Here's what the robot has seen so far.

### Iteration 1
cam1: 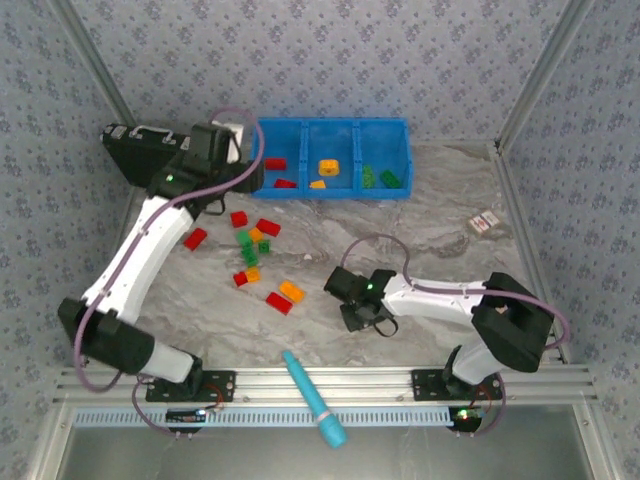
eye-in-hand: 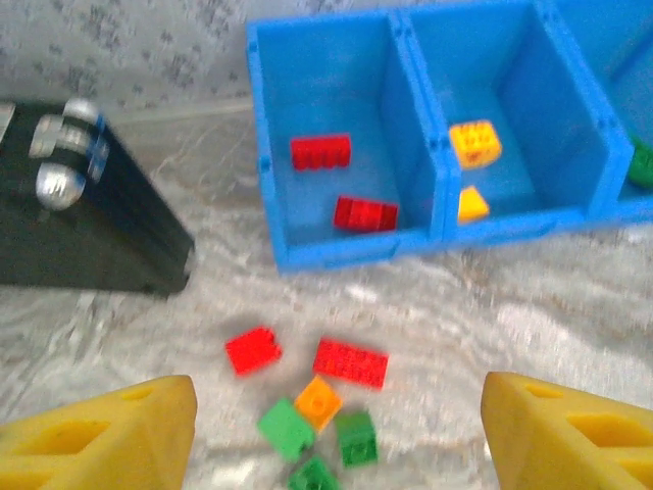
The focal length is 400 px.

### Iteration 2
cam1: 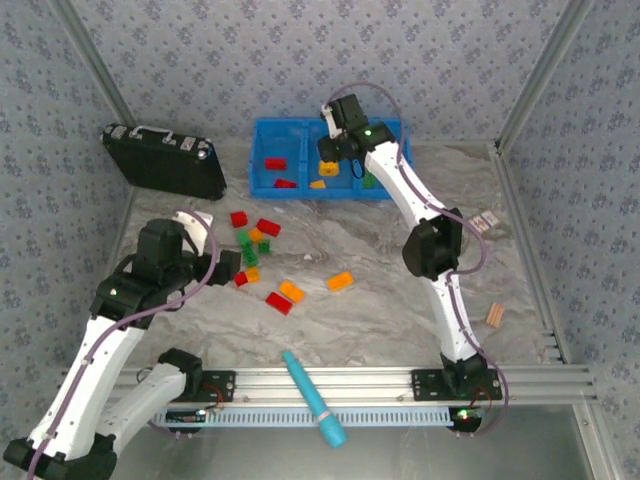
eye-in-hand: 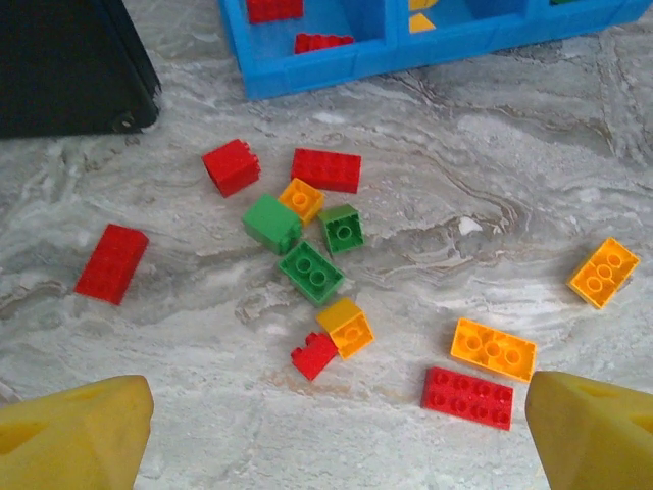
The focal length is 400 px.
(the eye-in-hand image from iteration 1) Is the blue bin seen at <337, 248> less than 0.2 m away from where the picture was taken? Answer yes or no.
no

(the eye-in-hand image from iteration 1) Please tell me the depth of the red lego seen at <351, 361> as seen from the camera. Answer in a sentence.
Looking through the camera, the red lego seen at <351, 361> is about 0.357 m away.

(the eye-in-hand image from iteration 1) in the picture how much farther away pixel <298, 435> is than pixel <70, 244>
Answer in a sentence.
The distance from the camera to pixel <298, 435> exceeds that to pixel <70, 244> by 0.058 m.

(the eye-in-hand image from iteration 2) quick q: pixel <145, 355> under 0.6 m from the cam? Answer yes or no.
yes

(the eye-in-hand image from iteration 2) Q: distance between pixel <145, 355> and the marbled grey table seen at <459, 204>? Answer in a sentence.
distance from pixel <145, 355> to the marbled grey table seen at <459, 204> is roughly 0.310 m

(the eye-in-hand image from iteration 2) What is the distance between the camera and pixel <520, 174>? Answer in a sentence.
The range from the camera to pixel <520, 174> is 0.402 m.

